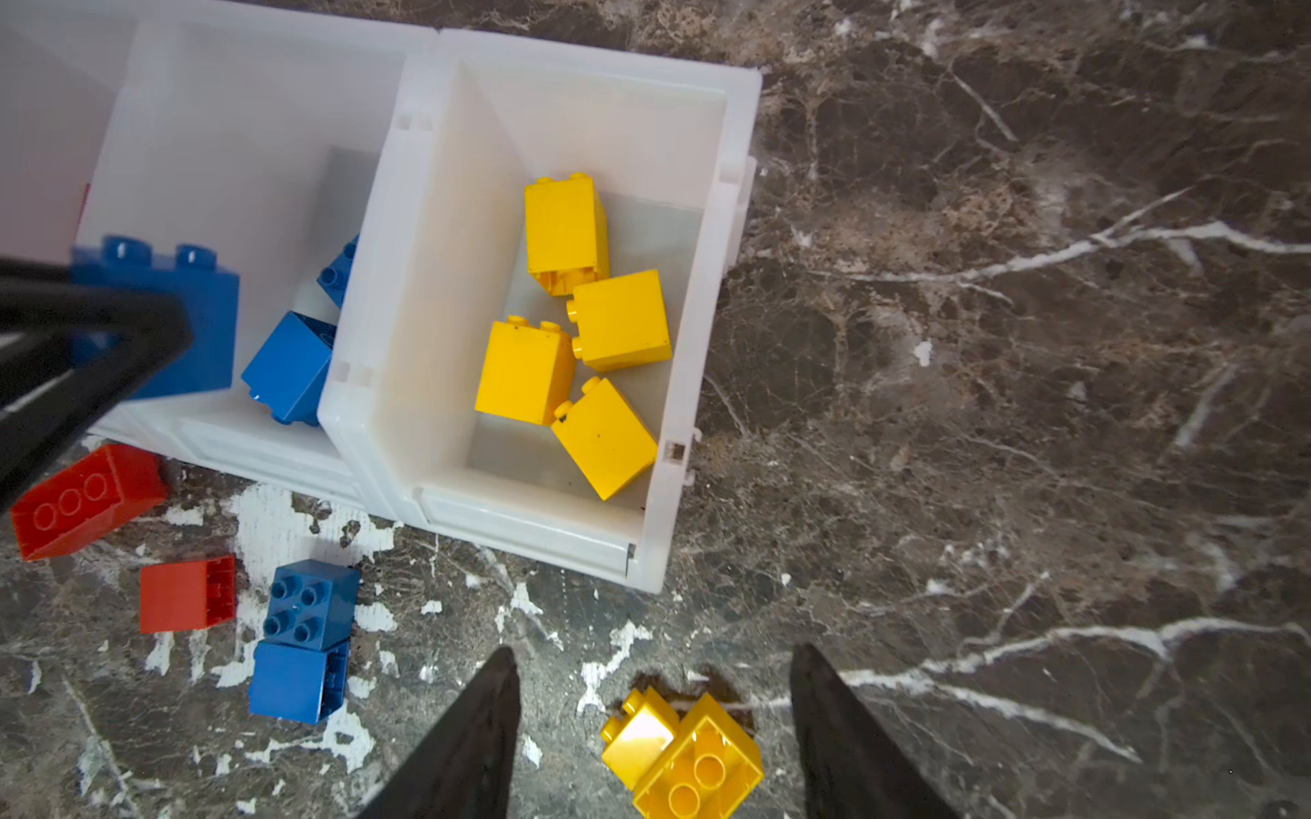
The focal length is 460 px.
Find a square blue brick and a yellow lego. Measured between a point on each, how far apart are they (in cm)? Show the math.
Square blue brick: at (298, 686), depth: about 22.3 cm
Yellow lego: at (562, 206), depth: about 20.6 cm
Difference in the image plane: about 24.8 cm
Depth difference = 22.3 - 20.6 = 1.7 cm
Total distance = sqrt(difference in the image plane^2 + depth difference^2) = sqrt(24.8^2 + 1.7^2) = 24.9 cm
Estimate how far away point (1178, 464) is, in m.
0.20
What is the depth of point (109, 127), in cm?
18.4
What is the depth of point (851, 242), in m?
0.23
